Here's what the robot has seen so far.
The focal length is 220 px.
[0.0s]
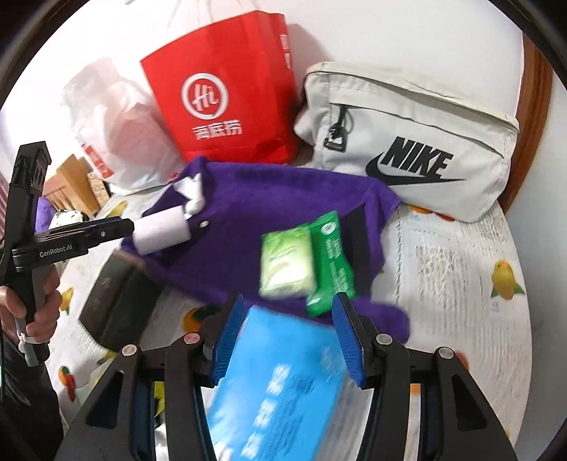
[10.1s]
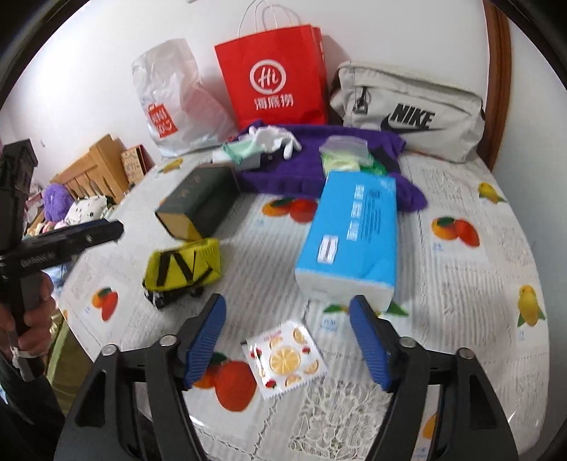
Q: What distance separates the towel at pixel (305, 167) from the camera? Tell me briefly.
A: Maybe 379 millimetres.
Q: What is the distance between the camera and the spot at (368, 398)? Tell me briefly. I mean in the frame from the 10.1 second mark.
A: 146 millimetres, roughly.
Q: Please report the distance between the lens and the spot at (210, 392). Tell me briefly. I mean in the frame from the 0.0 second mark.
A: Roughly 175 millimetres from the viewpoint.
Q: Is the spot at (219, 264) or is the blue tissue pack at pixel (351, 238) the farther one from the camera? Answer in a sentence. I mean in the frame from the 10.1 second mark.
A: The spot at (219, 264) is more distant.
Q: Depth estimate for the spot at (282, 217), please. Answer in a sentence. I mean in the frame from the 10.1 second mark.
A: The depth is 311 millimetres.
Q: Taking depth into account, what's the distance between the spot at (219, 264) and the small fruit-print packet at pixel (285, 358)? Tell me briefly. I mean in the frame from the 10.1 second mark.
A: About 142 millimetres, straight-line.
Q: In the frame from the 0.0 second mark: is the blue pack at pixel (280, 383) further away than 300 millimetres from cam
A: no
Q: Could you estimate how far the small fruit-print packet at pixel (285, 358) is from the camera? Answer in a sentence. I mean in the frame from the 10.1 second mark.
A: The depth is 185 millimetres.
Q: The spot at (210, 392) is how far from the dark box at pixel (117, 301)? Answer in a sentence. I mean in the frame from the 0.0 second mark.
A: It comes to 144 millimetres.
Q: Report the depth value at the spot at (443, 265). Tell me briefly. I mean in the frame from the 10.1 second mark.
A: Depth: 216 millimetres.
